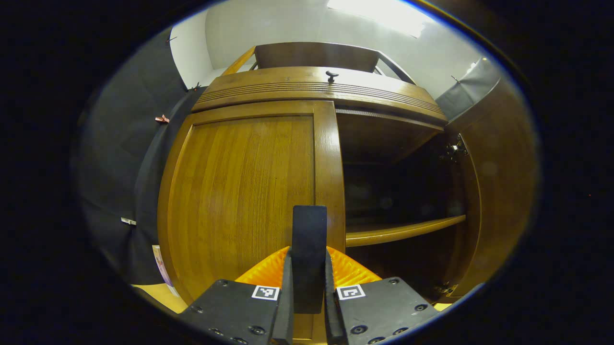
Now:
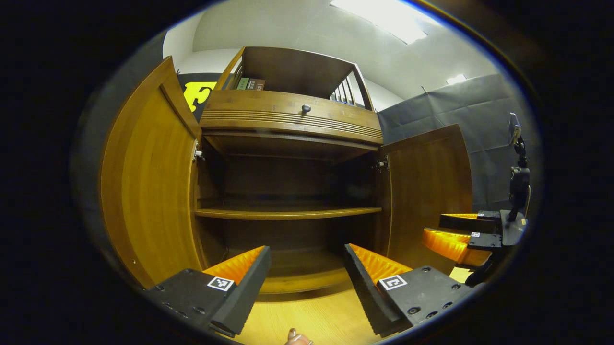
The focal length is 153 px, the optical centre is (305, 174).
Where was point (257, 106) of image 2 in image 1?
[265, 80]
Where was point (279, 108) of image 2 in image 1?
[295, 78]
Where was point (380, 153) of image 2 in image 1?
[448, 135]
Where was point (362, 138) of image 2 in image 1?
[420, 111]
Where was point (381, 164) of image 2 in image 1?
[454, 148]
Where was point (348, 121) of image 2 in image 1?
[394, 92]
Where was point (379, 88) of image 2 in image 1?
hidden
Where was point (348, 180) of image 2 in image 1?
[408, 186]
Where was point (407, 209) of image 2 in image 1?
[501, 208]
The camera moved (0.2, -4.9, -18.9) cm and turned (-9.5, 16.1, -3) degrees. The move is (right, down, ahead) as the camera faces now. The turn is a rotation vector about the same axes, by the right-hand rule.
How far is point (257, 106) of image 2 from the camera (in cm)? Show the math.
Same point in image 1: (265, 80)
Lens distortion: too large to triangulate
Depth ≈ 37.3 cm
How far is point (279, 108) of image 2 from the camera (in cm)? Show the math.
Same point in image 1: (295, 78)
Lens distortion: too large to triangulate
Depth ≈ 39.1 cm
